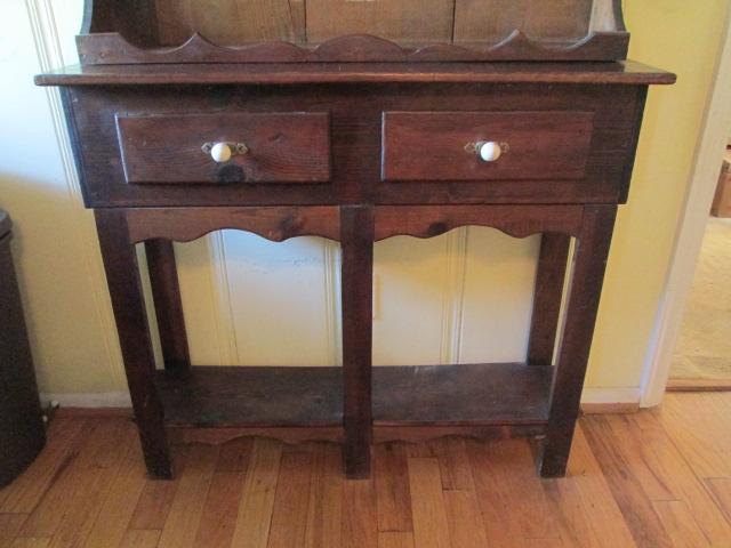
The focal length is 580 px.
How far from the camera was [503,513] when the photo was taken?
1188mm

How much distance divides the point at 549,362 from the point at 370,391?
52cm

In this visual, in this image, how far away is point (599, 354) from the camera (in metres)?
1.43

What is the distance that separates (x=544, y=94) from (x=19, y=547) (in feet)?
4.14

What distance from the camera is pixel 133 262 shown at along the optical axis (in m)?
1.02

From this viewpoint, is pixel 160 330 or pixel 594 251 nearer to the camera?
pixel 594 251

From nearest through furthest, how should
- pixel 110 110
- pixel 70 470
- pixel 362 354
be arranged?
pixel 110 110, pixel 362 354, pixel 70 470

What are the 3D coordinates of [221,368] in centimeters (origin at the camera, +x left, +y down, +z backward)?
(36, 23, -142)

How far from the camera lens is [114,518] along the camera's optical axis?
1.18m

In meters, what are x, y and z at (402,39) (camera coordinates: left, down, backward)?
(-0.07, -0.45, -1.10)

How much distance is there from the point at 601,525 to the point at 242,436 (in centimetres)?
76

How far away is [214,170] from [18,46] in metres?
0.56

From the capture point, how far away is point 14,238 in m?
1.29

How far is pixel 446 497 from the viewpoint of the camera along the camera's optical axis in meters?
1.23

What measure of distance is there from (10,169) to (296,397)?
0.78 metres

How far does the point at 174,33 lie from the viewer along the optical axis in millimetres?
1100

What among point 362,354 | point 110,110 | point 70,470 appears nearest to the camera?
point 110,110

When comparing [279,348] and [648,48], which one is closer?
[648,48]

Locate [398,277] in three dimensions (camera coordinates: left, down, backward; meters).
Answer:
(-0.08, 0.01, -1.36)

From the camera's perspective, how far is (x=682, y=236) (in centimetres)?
129

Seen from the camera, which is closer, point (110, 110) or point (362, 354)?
point (110, 110)

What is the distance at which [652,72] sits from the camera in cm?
87
